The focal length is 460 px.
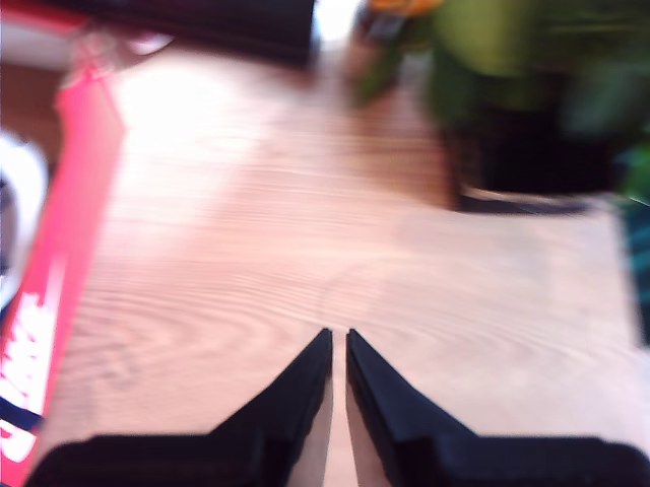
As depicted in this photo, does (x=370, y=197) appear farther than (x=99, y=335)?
Yes

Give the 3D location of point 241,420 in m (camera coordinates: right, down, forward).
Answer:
(-0.016, 0.032, 0.083)

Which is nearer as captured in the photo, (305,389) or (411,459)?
(411,459)

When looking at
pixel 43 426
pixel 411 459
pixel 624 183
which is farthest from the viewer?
pixel 624 183

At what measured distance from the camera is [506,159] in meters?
0.37

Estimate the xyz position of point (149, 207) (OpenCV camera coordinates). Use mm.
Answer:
(-133, -26, 339)

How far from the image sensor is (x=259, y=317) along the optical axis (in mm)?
324

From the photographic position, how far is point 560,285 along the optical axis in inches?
14.05

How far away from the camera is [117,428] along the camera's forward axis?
0.29 meters

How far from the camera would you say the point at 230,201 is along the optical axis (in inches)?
13.67

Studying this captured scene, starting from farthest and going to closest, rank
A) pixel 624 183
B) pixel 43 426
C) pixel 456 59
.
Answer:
pixel 624 183 > pixel 43 426 > pixel 456 59

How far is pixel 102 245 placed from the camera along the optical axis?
1.072 feet

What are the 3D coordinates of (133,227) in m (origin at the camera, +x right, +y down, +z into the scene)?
(-0.142, -0.011, 0.333)

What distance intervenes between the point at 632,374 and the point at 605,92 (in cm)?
23.7

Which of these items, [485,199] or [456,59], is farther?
[485,199]

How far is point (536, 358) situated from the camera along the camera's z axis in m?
0.34

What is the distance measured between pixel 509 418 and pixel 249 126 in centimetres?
29.0

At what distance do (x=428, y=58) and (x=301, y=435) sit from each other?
22.3cm

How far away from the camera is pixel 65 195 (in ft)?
0.83

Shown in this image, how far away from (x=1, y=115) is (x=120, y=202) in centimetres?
10.2

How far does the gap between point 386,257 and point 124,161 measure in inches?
8.24

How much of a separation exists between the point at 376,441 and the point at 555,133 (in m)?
0.36

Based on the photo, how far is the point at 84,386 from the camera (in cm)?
29.8
